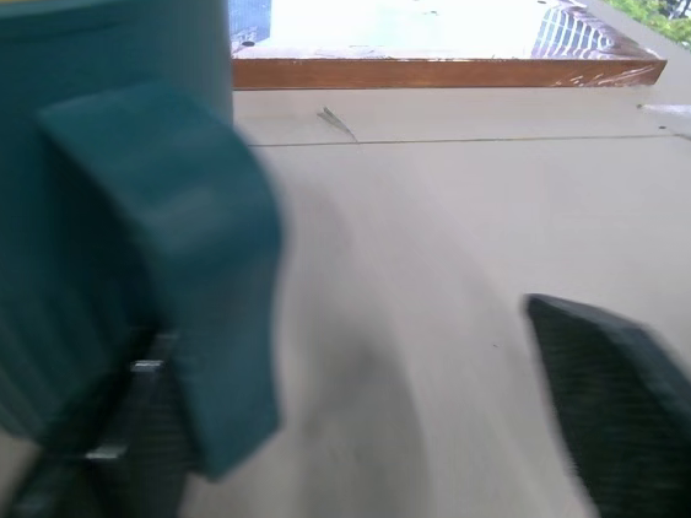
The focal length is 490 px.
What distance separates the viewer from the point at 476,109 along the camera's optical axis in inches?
10.82

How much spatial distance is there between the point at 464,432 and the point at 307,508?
45 millimetres

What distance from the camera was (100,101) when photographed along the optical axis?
64mm

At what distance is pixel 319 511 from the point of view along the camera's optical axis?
0.11m

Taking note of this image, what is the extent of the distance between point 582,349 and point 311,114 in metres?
0.20

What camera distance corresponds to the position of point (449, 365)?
142 millimetres

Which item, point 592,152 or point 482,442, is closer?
point 482,442

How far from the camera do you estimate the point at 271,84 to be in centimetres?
25.4

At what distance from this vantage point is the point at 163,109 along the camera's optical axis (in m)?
0.07

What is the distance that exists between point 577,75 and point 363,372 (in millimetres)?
268

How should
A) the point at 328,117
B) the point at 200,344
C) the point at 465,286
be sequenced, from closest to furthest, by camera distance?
the point at 200,344 < the point at 465,286 < the point at 328,117

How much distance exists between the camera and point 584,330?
0.266 feet

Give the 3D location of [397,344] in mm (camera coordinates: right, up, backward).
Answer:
(15, -25, -145)

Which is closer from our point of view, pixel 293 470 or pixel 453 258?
pixel 293 470

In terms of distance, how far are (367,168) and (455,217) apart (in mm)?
46

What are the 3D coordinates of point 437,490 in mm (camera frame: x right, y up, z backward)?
(22, -55, -115)

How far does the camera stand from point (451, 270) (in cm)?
17.2

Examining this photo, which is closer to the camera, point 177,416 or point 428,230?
point 177,416

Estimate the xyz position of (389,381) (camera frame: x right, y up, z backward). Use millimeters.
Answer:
(12, -34, -136)

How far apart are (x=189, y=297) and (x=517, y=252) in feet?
0.49

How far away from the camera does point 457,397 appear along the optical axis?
135 mm

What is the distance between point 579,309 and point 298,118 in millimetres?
187

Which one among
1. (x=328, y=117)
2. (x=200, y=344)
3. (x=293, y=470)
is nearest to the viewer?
(x=200, y=344)
